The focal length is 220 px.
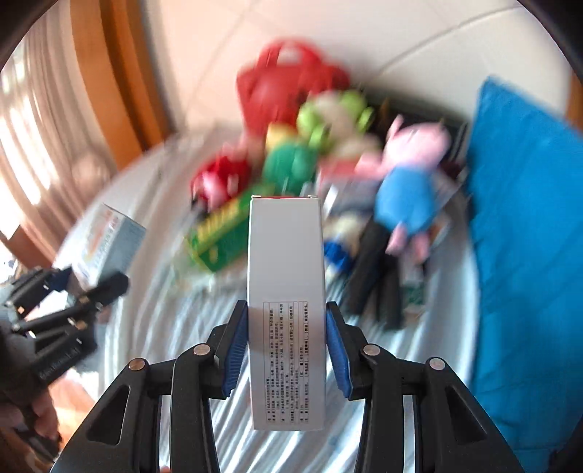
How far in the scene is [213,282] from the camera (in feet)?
1.042

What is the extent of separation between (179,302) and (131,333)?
103 millimetres

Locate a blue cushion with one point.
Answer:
[525, 218]

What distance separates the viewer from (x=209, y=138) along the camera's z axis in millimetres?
684

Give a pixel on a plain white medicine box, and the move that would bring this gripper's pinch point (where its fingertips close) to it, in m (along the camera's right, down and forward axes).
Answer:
(286, 276), offset (-0.001, -0.022, -0.017)

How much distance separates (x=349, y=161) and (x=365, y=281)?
21.1cm

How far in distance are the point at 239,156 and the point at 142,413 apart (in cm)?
44.4

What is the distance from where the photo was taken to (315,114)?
0.367 m

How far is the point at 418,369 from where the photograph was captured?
65mm

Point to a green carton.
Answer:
[219, 236]

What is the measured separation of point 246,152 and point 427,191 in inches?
13.67

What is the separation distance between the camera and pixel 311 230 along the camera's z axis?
11.9 centimetres

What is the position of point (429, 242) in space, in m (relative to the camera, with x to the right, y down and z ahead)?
(0.224, -0.009, 0.304)

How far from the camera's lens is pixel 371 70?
433mm

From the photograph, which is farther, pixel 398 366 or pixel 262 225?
pixel 262 225

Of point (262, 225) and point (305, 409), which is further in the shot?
point (262, 225)

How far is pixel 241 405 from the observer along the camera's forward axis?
21.3 cm

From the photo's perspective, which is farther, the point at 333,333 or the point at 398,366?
the point at 333,333

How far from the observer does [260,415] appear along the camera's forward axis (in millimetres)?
89

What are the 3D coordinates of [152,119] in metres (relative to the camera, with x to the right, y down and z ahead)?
(-0.550, -0.527, 0.680)
